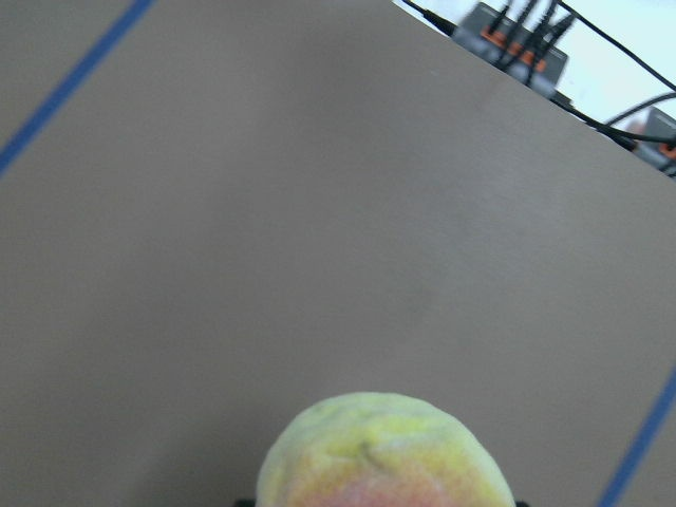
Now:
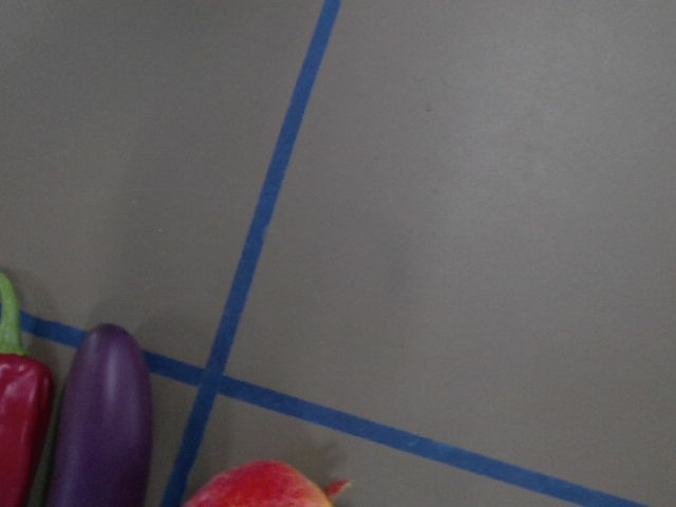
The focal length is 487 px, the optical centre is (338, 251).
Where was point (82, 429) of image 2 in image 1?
out of view
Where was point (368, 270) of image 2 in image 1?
out of view
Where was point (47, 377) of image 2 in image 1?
out of view
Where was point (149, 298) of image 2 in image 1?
out of view
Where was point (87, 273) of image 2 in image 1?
out of view
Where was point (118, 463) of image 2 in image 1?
out of view
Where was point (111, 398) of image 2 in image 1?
out of view
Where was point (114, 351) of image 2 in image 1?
out of view
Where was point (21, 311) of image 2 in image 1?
out of view
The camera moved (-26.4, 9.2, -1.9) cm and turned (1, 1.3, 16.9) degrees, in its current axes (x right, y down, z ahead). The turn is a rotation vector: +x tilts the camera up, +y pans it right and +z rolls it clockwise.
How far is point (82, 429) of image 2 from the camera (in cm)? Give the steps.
Match in image 1: out of view, so can't triangulate
Estimated depth ≈ 21.5 cm
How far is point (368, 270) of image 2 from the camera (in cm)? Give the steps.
Match in image 1: out of view, so can't triangulate
Estimated depth ≈ 26.9 cm
